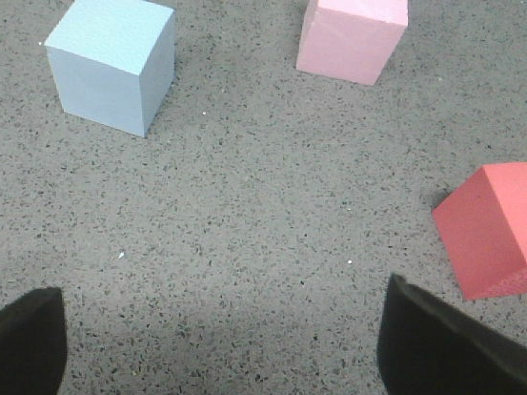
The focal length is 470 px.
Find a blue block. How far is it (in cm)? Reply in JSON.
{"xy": [111, 50], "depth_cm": 27.7}
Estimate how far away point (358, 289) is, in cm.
28.7
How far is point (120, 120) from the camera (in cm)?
31.4
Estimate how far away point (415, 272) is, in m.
0.296
